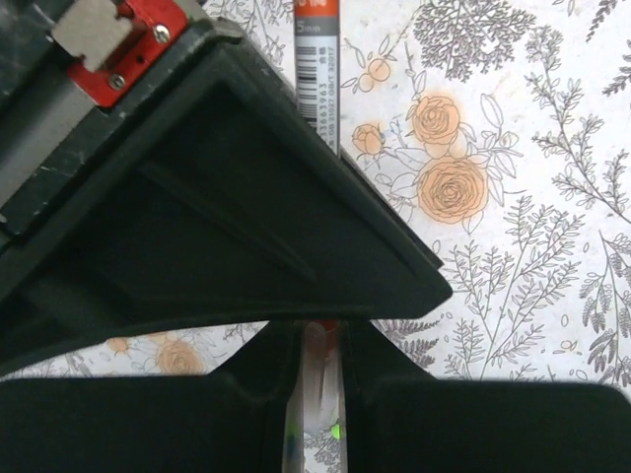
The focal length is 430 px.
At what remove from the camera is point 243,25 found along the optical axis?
249 millimetres

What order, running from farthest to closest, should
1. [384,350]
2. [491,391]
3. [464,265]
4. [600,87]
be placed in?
1. [464,265]
2. [600,87]
3. [384,350]
4. [491,391]

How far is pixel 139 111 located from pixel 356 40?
0.20 meters

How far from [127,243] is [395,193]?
18.6 centimetres

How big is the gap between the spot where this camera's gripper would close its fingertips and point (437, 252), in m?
0.13

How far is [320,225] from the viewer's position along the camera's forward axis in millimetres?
96

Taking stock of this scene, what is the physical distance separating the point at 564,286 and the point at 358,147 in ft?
0.49

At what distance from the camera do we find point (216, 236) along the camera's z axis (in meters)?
0.10

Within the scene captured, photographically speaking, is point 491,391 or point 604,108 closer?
point 491,391

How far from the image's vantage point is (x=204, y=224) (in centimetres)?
9.3

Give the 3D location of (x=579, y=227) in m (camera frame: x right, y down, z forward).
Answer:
(0.151, -0.005, 0.235)

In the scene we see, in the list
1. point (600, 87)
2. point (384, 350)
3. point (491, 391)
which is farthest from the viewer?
point (600, 87)

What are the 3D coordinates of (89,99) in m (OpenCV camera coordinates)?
(-0.033, -0.020, 0.063)

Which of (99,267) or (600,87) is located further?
(600,87)

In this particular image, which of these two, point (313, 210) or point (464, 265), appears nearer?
point (313, 210)

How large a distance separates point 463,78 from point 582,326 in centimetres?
16.4

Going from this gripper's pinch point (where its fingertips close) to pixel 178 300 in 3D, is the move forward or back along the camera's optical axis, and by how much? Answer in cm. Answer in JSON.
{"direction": "back", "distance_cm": 4.8}

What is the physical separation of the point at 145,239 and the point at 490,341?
237mm

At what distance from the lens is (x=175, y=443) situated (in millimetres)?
31

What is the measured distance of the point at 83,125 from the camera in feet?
0.21

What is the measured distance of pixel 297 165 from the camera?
0.09 meters

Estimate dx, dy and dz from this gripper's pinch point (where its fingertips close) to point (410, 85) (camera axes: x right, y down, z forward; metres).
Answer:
(0.050, -0.105, 0.088)

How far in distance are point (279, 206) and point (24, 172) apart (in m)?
0.04

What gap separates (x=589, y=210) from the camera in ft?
0.76

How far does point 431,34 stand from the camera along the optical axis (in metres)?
0.23

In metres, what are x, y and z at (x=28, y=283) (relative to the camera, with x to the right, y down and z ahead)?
(-0.056, 0.009, 0.083)

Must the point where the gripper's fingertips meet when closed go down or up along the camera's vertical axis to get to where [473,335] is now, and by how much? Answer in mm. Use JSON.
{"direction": "down", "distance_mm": 43}
